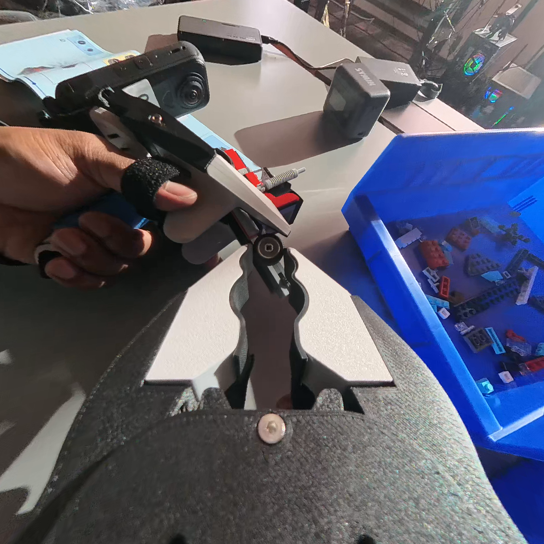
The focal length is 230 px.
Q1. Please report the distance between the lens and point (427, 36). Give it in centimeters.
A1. 188.7 cm

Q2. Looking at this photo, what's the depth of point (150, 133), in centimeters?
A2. 13.5 cm

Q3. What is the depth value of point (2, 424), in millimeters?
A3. 143 mm

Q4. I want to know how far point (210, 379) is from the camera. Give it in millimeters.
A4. 65 mm

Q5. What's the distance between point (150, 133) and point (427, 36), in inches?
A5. 114.1 in

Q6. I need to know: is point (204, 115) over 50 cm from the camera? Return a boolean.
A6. False

